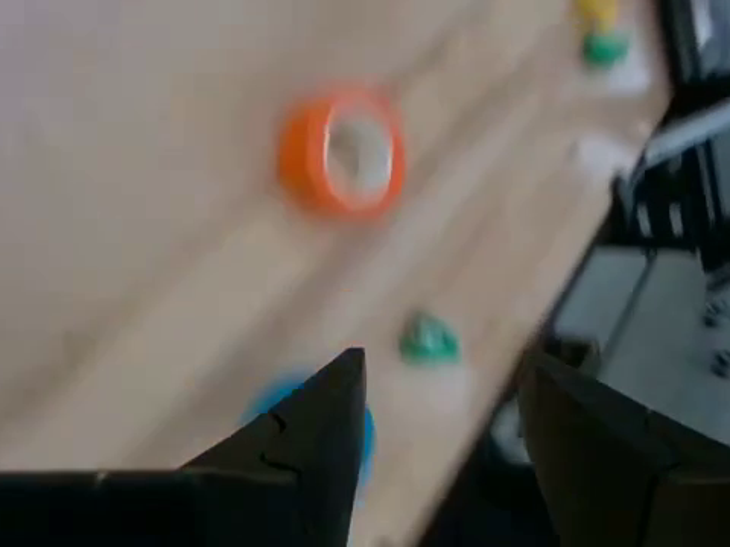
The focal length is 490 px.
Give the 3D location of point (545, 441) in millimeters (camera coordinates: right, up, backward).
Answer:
(33, -31, -87)

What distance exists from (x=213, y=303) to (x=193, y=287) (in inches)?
0.44

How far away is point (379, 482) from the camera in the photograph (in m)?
0.293

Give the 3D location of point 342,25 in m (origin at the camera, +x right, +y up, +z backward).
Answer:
(-0.011, 0.132, -0.262)

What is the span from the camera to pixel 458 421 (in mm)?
340

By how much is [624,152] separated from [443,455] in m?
0.376

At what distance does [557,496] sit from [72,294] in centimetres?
17.8

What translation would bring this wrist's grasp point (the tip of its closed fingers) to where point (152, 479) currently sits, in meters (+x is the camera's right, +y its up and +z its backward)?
(-0.032, 0.005, 0.072)

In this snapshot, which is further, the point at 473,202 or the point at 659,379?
the point at 659,379

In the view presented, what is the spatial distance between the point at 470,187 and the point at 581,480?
28.1 cm

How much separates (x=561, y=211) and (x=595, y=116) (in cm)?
11.1

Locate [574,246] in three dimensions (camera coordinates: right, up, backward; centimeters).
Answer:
(19.1, 2.4, -44.0)

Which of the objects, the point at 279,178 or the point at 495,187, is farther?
the point at 495,187

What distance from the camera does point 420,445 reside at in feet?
1.036

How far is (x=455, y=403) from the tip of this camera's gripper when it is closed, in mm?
244

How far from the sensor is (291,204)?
0.247 metres

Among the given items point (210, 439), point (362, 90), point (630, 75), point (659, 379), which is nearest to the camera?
point (210, 439)

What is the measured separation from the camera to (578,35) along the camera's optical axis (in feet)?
1.397

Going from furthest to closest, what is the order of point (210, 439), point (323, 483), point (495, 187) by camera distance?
1. point (495, 187)
2. point (210, 439)
3. point (323, 483)

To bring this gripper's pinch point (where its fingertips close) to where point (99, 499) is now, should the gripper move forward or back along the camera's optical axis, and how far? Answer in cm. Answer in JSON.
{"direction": "back", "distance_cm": 7.2}

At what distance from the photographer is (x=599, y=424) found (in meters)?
0.069

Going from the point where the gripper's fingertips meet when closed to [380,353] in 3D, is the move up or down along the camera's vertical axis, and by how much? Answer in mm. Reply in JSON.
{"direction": "down", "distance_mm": 27}

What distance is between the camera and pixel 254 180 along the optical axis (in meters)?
0.233

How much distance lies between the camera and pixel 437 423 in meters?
0.325

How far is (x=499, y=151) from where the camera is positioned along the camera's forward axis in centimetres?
35.8

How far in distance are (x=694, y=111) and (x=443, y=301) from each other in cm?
46.4

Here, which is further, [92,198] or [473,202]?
[473,202]
